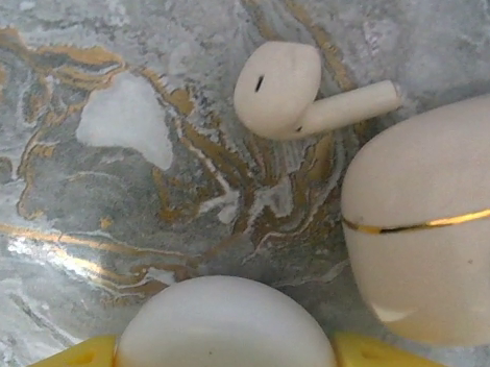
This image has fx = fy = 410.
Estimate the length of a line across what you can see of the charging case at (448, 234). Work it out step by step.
True size ≈ 4.3 cm
Edges: (448, 105), (448, 344)
Size in pixels = 344 − 105 = 239 px
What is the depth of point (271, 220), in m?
0.091
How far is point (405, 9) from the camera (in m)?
0.077
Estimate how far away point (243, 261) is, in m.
0.094
